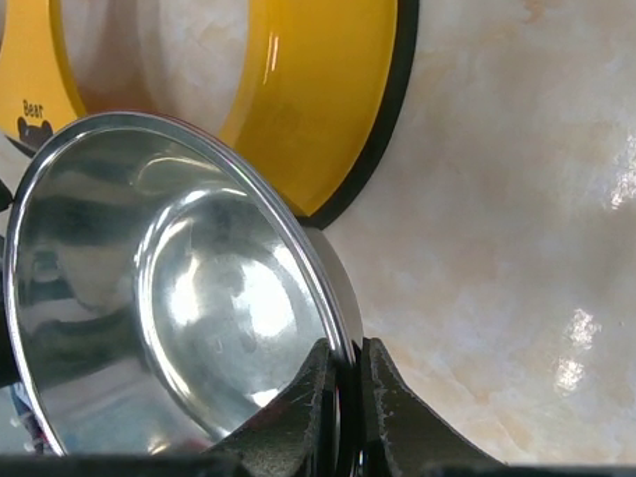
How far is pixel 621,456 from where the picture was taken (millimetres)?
approximately 178 mm
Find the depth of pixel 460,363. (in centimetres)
approximately 21.3 cm
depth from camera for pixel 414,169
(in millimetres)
approximately 213 mm
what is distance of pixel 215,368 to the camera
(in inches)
approximately 7.9 in
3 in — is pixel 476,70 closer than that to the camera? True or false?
false
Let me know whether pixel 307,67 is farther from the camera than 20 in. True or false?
false
